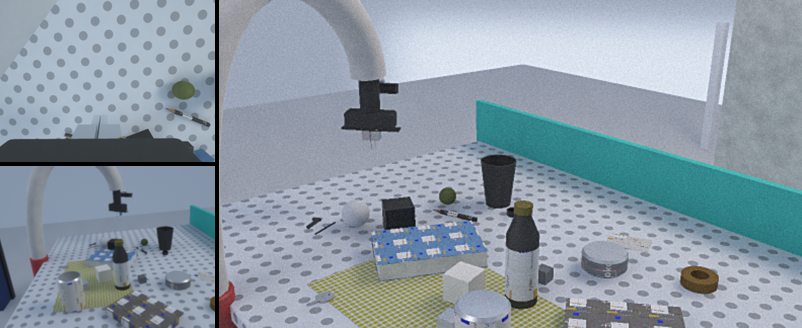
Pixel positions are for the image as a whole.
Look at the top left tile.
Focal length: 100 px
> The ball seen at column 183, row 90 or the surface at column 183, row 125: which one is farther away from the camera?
The surface at column 183, row 125.
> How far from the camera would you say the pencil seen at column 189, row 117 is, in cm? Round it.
24 cm.
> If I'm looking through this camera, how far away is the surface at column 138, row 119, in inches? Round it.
10 in.
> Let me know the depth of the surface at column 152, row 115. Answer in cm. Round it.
25 cm.
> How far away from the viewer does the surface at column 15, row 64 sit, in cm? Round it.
24 cm.
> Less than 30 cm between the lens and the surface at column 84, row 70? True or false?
True.
